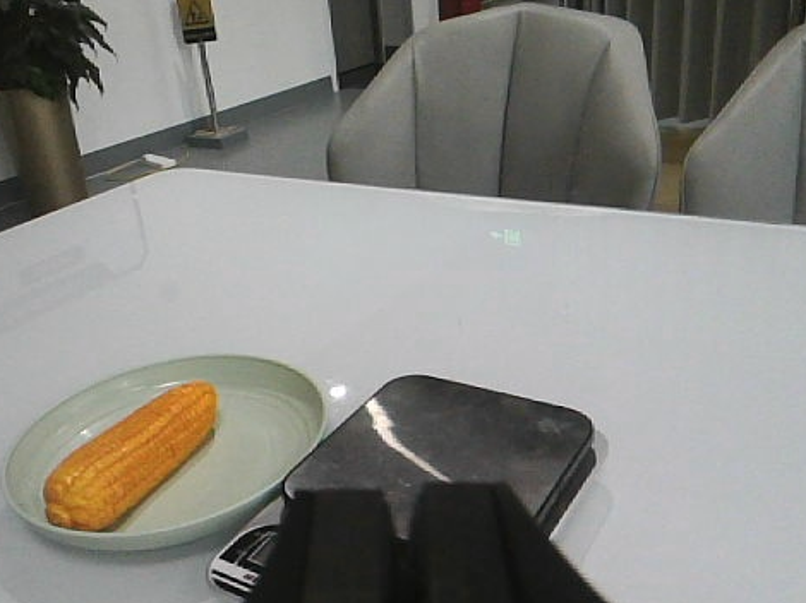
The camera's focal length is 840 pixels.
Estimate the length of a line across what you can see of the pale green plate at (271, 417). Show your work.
Physical size ≈ 19.1 cm
Edge pixels: (9, 502), (324, 405)
Size in pixels = √((324 - 9)² + (502 - 405)²) = 330 px
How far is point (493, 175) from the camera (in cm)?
127.3
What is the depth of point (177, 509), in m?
0.490
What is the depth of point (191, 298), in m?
0.787
